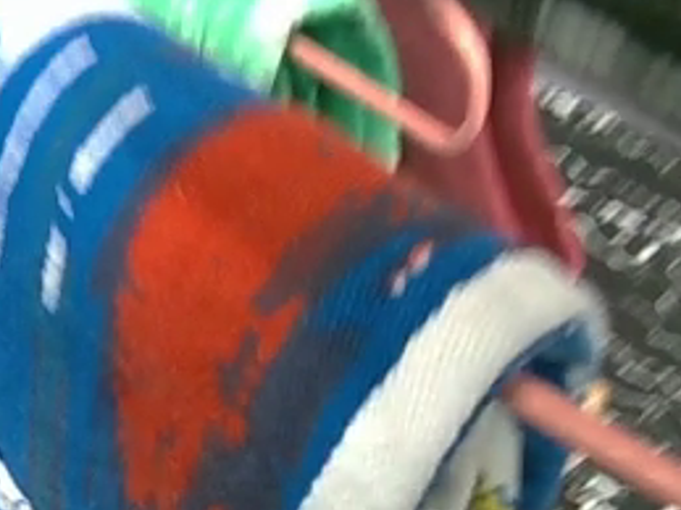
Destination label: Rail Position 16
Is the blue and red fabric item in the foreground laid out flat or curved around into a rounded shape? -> Curved into a rounded shape
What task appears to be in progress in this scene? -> Handling or hanging fabric items
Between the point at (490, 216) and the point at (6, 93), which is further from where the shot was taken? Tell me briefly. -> The point at (490, 216) is the more distant one.
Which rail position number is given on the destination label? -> Position 16
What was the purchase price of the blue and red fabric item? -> The photo does not show what the item cost.
